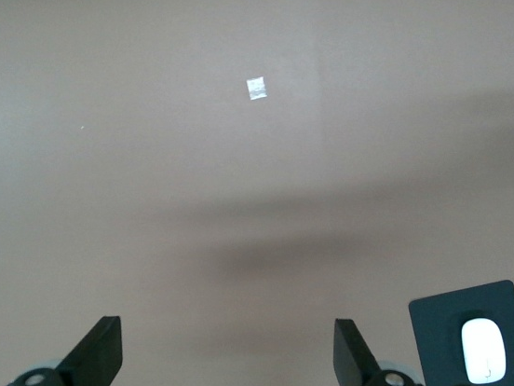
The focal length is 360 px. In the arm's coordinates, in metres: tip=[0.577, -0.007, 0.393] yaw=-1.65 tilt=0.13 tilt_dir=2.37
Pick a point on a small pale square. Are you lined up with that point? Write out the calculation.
Small pale square: at (256, 88)
Spot straight below the gripper: (267, 180)
Offset right in the picture ≈ -0.013 m
Offset up in the picture ≈ 0.139 m
Picture right, in the arm's axes = (cos(yaw), sin(yaw)) = (cos(-1.65), sin(-1.65)) = (-0.079, -0.997)
Picture up, in the arm's axes = (-sin(yaw), cos(yaw)) = (0.997, -0.079)
Move = offset right × picture right + offset up × picture up = -0.013 × (-0.079, -0.997) + 0.139 × (0.997, -0.079) = (0.140, 0.002) m
Target = tip + move = (0.577, -0.007) + (0.140, 0.002) = (0.717, -0.005) m
Distance to move = √(0.140² + 0.002²) = 0.140 m
Lined up (within 0.02 m)? 0.140 ≥ 0.02, so no
